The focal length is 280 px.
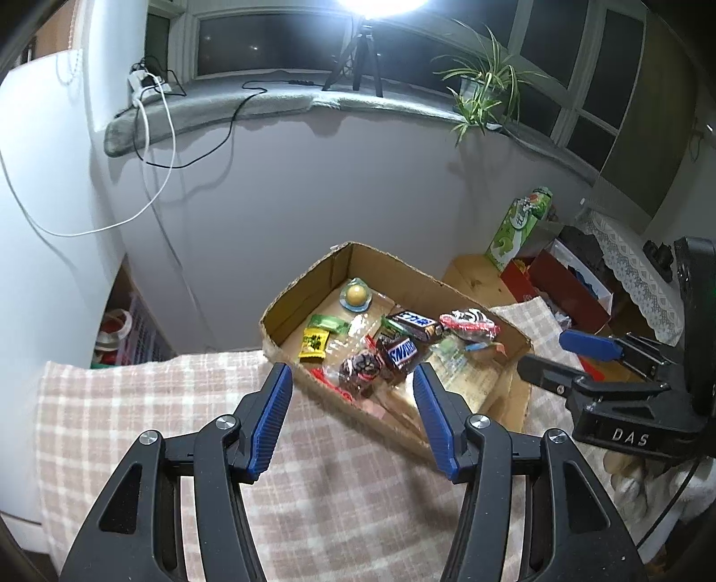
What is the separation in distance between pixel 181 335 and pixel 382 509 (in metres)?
0.84

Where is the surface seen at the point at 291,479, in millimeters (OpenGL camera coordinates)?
(-54, -162, -202)

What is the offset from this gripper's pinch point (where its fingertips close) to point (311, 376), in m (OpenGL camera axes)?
(-0.033, -0.027, -0.079)

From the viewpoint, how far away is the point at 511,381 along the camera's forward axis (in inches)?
10.59

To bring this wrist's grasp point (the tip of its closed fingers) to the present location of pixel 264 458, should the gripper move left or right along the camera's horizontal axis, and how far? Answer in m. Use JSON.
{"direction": "left", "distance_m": 0.027}

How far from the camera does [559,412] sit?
0.896 ft

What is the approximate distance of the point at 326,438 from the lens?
23.4cm

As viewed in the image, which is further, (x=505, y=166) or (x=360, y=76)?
(x=505, y=166)

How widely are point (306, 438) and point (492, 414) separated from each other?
199 millimetres

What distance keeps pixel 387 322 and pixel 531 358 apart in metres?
0.18

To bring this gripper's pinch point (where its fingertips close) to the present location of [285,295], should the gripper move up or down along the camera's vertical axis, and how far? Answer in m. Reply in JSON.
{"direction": "up", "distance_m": 0.036}

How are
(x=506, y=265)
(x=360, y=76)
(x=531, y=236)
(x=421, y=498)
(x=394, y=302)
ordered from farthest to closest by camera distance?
1. (x=506, y=265)
2. (x=531, y=236)
3. (x=360, y=76)
4. (x=394, y=302)
5. (x=421, y=498)

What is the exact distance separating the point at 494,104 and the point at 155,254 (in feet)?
2.77

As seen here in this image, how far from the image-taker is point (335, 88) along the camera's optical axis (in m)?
0.48

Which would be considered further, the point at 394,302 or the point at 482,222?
the point at 482,222

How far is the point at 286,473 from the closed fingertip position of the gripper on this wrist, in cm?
15.5

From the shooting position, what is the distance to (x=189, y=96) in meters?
0.39

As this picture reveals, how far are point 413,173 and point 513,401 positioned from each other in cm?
53.5

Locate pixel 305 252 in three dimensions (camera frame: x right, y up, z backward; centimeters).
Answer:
(-12.1, 11.4, -69.1)

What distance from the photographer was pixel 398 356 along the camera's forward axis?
0.831ft

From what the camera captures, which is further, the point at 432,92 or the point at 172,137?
the point at 432,92

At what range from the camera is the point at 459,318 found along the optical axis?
258 millimetres

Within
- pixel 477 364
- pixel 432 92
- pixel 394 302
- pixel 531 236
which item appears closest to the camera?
pixel 477 364

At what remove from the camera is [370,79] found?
1.667ft

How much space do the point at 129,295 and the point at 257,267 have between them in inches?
15.09

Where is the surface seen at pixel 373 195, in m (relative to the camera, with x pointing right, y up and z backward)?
(0.048, 0.239, -0.616)

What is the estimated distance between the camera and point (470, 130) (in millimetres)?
524
